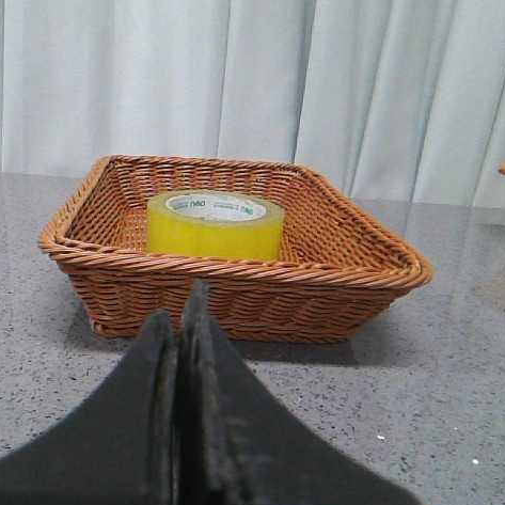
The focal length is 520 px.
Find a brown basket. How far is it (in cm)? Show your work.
Position in the image: (314, 283)
Endpoints: (38, 243), (418, 255)
Size in pixels = √((418 - 38)² + (255 - 243)²) = 380 px
Actual size ≈ 23.6 cm
Distance from the camera = focal length · actual size / size in pixels = 520 · 23.6 / 380 = 32.3 cm
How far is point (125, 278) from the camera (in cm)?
30.1
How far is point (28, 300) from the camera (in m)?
0.386
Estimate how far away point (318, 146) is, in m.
0.773
